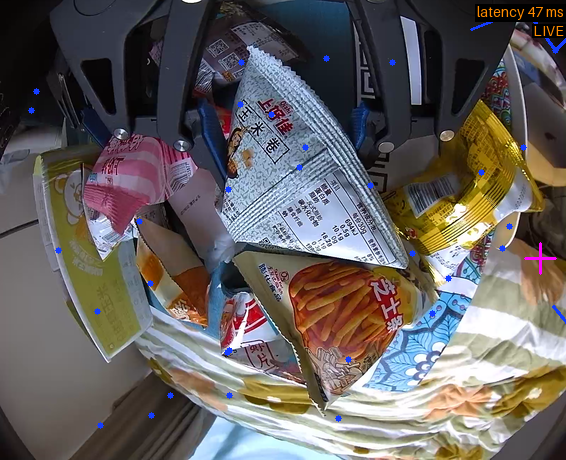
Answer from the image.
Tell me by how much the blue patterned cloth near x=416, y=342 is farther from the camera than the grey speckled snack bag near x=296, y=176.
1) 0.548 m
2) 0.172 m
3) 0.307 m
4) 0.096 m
4)
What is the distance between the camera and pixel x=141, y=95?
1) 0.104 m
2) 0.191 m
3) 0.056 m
3)
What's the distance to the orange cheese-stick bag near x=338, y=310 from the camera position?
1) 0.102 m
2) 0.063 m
1)
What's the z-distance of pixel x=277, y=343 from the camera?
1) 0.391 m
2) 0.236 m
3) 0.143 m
3)
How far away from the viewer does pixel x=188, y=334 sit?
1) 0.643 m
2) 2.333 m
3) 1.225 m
1)
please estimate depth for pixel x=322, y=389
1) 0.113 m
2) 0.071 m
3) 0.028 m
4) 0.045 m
1)
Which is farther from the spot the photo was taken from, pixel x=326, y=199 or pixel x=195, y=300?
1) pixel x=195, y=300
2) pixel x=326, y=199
1)
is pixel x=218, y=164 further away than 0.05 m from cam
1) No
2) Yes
2)
